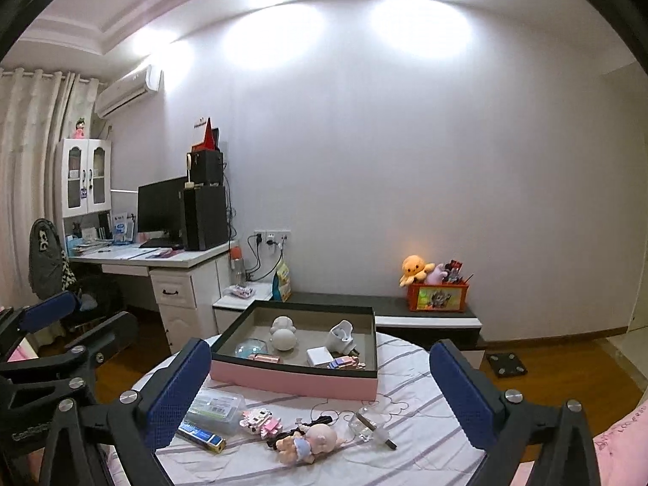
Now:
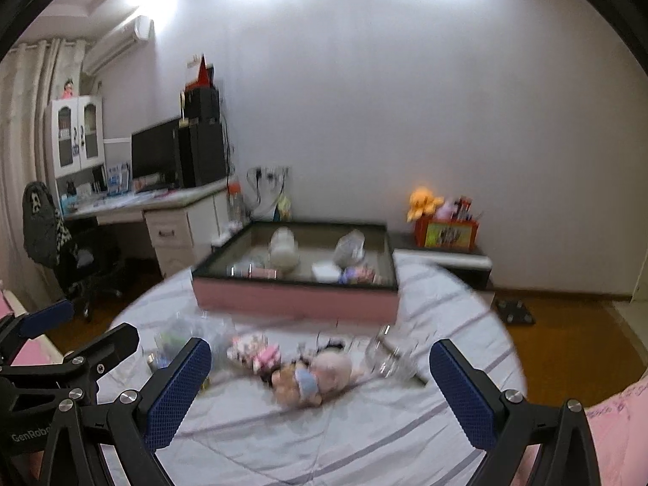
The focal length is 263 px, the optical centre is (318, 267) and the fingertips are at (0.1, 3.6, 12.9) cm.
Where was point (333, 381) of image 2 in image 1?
[323, 447]
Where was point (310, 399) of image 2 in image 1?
[305, 459]
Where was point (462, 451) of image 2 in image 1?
out of view
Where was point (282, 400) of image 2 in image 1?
[284, 460]
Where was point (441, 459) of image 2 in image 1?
out of view
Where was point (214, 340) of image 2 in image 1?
[229, 413]
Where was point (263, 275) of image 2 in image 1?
[266, 360]
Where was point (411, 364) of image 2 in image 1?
[384, 433]
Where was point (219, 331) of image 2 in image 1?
[232, 404]
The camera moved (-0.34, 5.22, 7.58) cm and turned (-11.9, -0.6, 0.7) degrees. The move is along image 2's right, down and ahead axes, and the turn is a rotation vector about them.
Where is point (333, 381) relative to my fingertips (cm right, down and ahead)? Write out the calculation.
In image 1: (323, 447)
Lens distortion: too large to triangulate
Estimated depth ≈ 21.3 cm
Right of the camera ≈ 1.4 cm
Down from the camera ≈ 9.9 cm
From the fingertips = (right, down, depth) - fingertips = (1.4, 9.9, 21.3) - (0.1, 3.6, 12.9) = (1.3, 6.3, 8.4) cm
Between the fingers? no
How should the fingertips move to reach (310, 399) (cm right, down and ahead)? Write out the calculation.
In image 1: (305, 459)
Lens distortion: too large to triangulate
Estimated depth ≈ 20.6 cm
Right of the camera ≈ -0.6 cm
Down from the camera ≈ 11.4 cm
From the fingertips = (right, down, depth) - fingertips = (-0.6, 11.4, 20.6) - (0.1, 3.6, 12.9) = (-0.7, 7.8, 7.7) cm
Between the fingers? no
